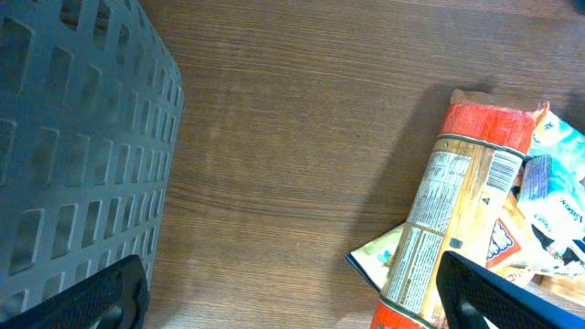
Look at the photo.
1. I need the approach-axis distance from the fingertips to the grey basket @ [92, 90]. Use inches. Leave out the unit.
3.8
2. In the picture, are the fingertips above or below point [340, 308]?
above
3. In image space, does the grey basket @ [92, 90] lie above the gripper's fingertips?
yes
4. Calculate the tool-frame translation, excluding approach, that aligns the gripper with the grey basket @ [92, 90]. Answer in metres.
0.112 left, then 0.037 up
